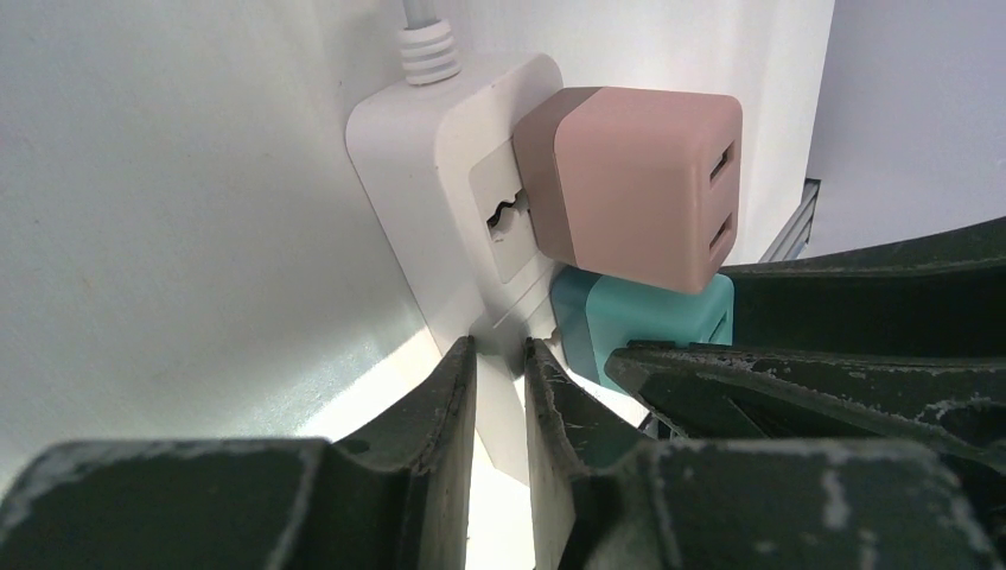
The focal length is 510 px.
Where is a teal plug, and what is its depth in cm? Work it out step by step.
Pixel: (612, 311)
Edges: (559, 328), (731, 336)
Size in the image = sqrt((731 - 559)**2 + (336 - 328)**2) = 172 px
Actual size ~ 4.7 cm
Depth = focal length * actual size / size in the image = 510 * 4.7 / 172 = 13.9 cm
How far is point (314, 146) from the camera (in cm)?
11.6
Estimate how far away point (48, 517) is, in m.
0.031
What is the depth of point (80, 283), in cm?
8.9
